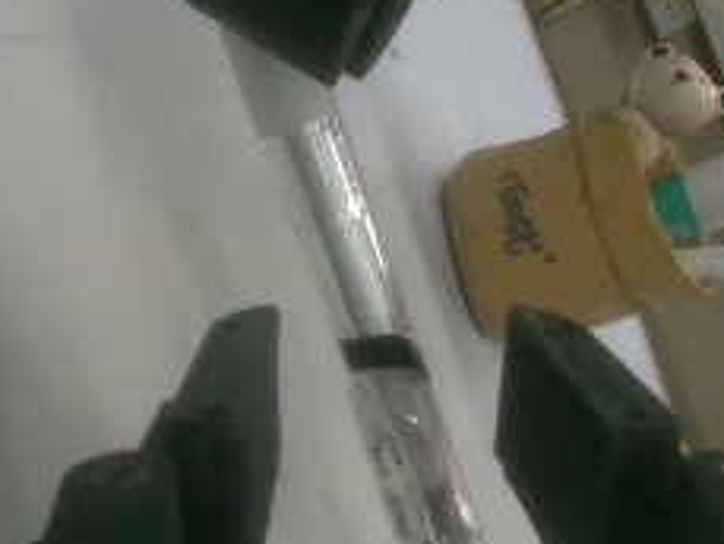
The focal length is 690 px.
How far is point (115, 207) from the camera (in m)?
0.155
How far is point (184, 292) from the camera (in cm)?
16.3
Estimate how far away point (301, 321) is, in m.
0.192
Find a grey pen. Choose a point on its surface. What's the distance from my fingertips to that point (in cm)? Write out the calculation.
Where the fingertips would meet: pixel (382, 353), depth ≈ 11.2 cm
Grey pen: pixel (289, 99), depth ≈ 8.5 cm
Ahead = object depth - fingertip depth = 8.5 - 11.2 = -2.7 cm
Right of the fingertips ≈ -1.4 cm
Down from the fingertips ≈ -3.3 cm
Total distance = √(ahead² + right² + down²) = √((-2.7)² + (-1.4)² + (-3.3)²) = 4.5 cm
